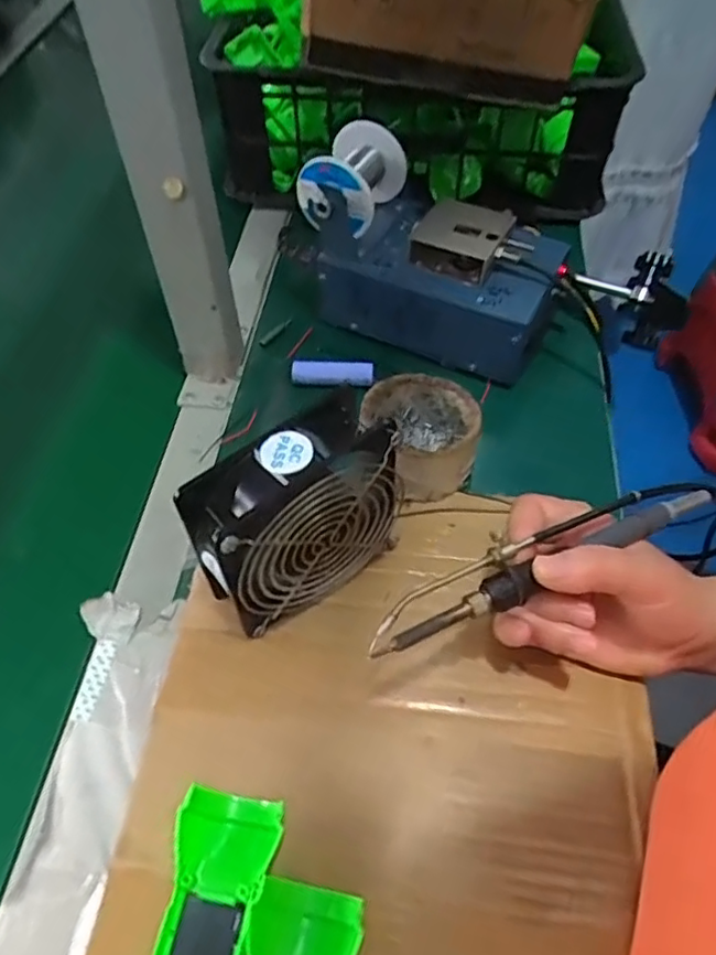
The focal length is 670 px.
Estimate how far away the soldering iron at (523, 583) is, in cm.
35.9
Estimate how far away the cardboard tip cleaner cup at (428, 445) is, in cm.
48.3
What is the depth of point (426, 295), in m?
0.522
